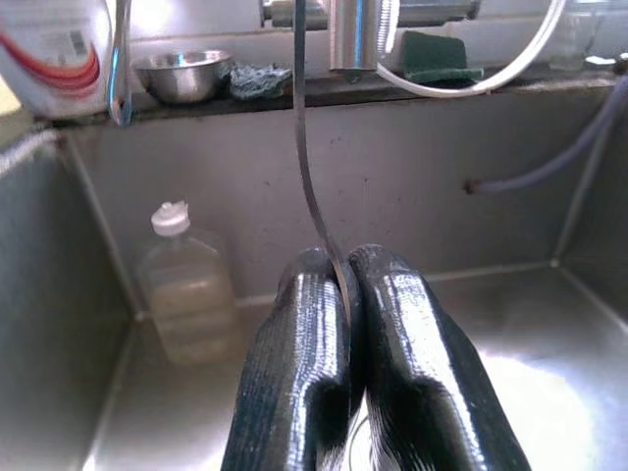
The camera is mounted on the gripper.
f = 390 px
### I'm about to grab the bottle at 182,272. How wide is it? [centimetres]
Roughly 7.8 cm

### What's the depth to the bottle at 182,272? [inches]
Roughly 13.9 in

